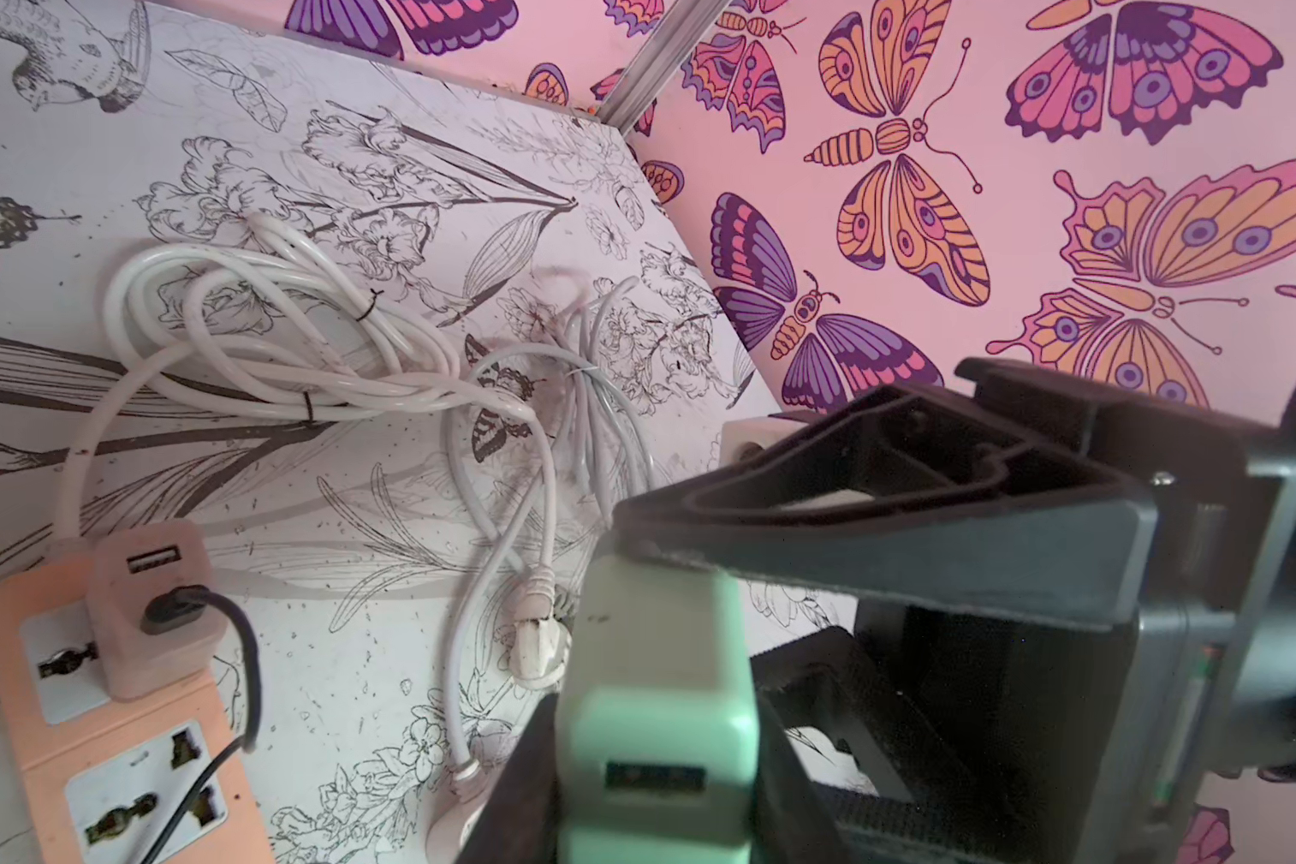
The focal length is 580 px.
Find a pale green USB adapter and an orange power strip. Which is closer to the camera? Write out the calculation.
Pale green USB adapter: pixel (657, 704), depth ~ 7.1 cm
Orange power strip: pixel (109, 758), depth ~ 17.9 cm
Comparison: 7.1 < 17.9
Closer: pale green USB adapter
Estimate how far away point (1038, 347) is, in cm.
53.8
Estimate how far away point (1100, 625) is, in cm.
8.8
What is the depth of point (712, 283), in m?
0.725
